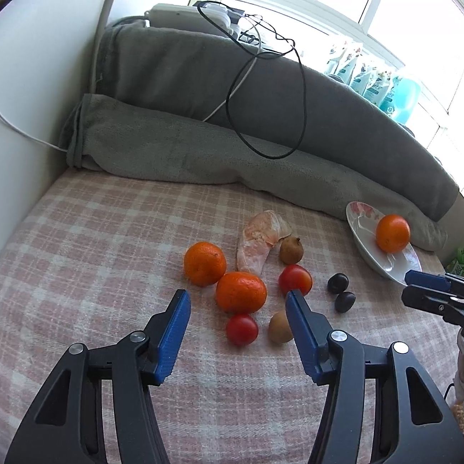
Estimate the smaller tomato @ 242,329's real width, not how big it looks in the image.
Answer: 2.4 centimeters
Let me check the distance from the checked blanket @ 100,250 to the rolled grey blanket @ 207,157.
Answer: 17.1 centimeters
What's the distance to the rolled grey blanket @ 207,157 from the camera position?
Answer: 26.6 centimeters
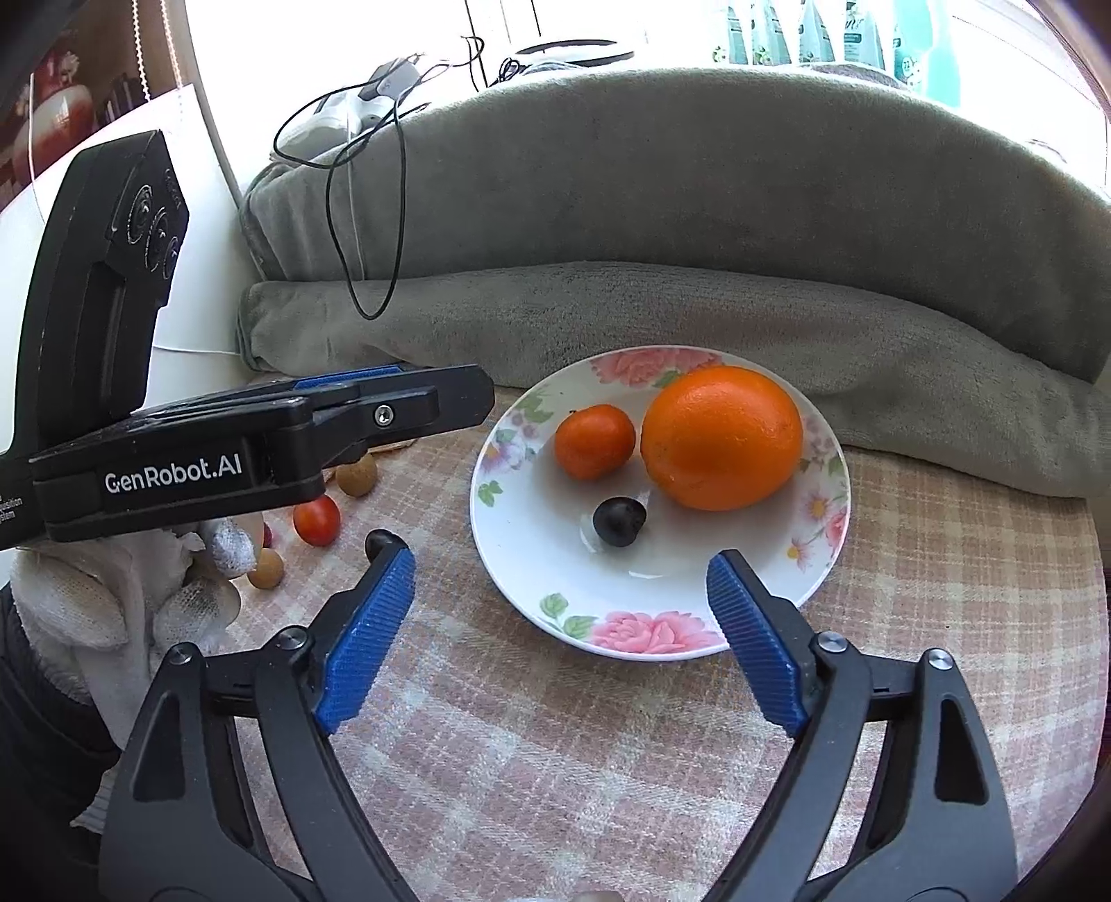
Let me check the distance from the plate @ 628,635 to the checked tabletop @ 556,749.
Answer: 6.0 centimeters
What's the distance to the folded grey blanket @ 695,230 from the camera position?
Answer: 21.7 centimeters
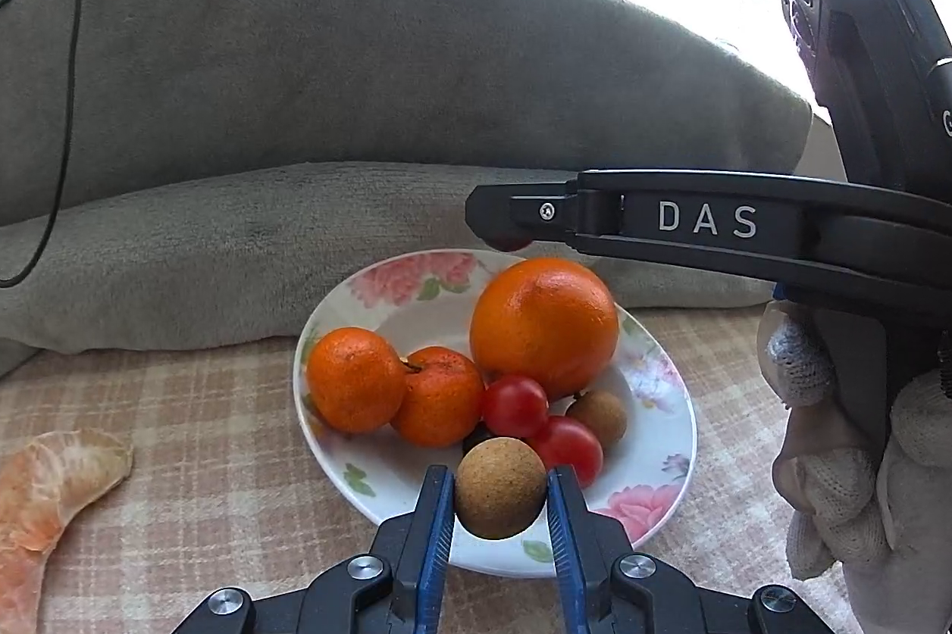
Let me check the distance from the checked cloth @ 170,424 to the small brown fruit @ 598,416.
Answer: 19.0 centimeters
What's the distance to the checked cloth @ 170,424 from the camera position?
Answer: 16.7 centimeters
